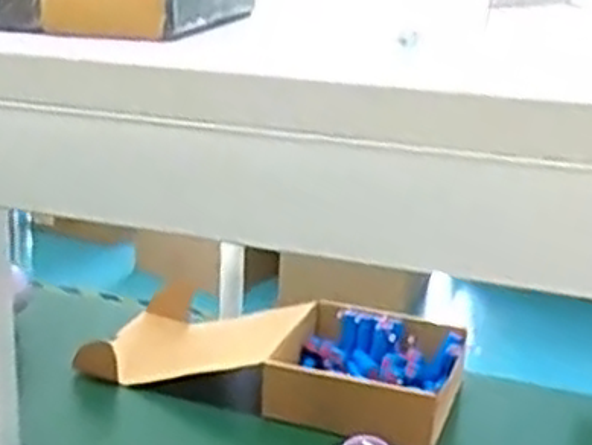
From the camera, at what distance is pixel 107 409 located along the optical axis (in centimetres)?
110.9

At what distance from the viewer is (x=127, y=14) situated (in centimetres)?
36.6

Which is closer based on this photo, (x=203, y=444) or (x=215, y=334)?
(x=203, y=444)

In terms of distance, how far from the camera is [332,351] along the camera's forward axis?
115.9 cm

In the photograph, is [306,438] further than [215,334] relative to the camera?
No

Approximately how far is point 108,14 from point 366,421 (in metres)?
0.731

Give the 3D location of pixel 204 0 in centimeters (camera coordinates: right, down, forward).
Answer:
(-3.8, -9.3, 39.4)

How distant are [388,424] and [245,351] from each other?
0.302m

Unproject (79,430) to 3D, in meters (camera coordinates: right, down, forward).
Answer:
(-0.257, 0.248, 1.108)

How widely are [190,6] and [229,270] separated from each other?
3.689ft

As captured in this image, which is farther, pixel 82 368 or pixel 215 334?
pixel 215 334

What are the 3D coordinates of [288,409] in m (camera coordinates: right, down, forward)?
(-0.009, 0.204, 1.035)

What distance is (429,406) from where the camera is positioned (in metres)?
1.011

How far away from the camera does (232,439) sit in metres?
1.069

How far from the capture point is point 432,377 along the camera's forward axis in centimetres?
111.6

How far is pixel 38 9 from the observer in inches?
14.67

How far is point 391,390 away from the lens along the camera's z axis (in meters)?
1.018

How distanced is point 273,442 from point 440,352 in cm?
22.8

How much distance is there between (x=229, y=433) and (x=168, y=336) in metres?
0.213

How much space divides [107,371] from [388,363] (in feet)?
1.091

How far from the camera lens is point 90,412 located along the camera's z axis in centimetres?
110.5
